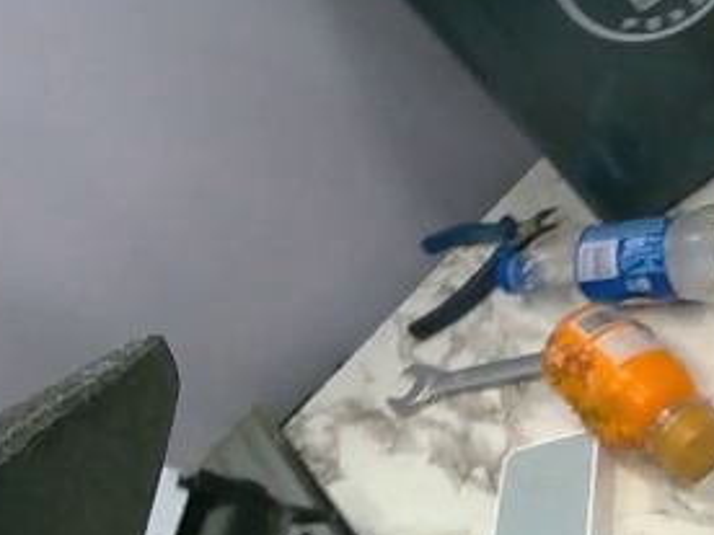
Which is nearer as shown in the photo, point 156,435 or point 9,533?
point 9,533

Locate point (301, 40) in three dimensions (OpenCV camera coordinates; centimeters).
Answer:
(-4.3, -18.4, 82.7)

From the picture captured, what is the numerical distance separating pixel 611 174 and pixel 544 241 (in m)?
0.076

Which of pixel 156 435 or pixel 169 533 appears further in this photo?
pixel 169 533

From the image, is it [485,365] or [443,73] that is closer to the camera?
[485,365]

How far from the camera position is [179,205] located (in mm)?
838

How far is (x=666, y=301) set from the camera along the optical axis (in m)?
0.639

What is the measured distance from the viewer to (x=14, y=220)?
0.802 m

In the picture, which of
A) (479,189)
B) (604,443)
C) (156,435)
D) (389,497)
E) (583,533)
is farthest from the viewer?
(479,189)

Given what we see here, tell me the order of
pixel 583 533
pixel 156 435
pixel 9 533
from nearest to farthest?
pixel 9 533
pixel 156 435
pixel 583 533

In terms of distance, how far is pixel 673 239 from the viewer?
2.008 feet

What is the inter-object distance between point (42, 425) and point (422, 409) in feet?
2.162

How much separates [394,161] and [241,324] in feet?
0.624

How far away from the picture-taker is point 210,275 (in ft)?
2.834

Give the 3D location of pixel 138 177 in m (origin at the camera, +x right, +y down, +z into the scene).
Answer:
(-0.167, -0.071, 0.821)

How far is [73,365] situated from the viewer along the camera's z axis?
2.797 ft

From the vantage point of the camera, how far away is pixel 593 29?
0.623m

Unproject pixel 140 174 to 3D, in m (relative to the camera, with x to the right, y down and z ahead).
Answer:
(-0.165, -0.073, 0.821)

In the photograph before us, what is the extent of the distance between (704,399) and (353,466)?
29.1 centimetres

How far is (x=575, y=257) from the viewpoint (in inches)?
26.58

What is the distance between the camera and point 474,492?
0.670 meters

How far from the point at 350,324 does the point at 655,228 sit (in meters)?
0.359

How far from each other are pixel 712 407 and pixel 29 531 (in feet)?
1.626
